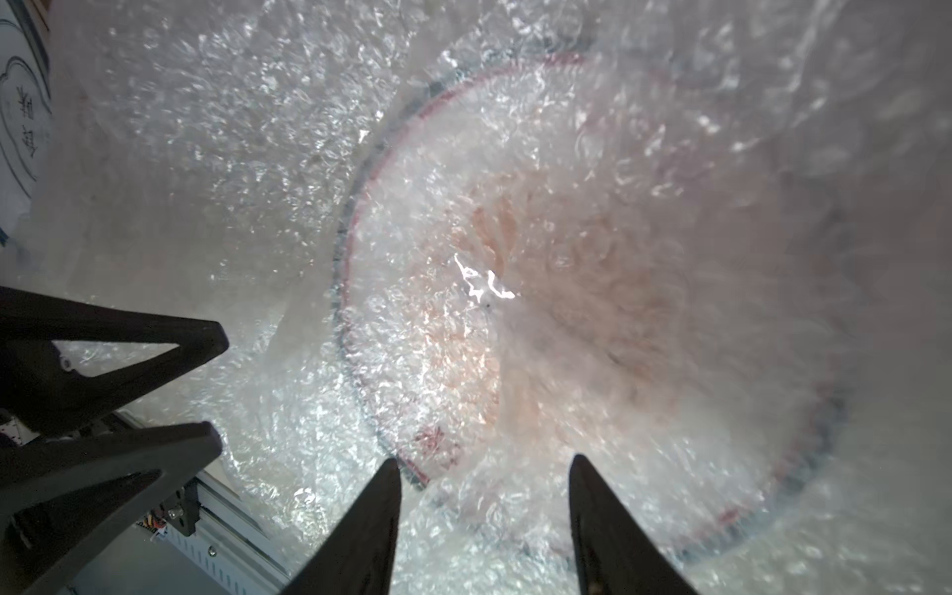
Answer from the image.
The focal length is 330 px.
- For the next grasp on the bubble wrap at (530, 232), shift left or shift right? Answer in JSON.
- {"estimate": "right"}
- How far forward must the end effector still travel before its fingertips draw level with the bubble wrap (meters)? Answer in JSON.
- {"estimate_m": 0.06}
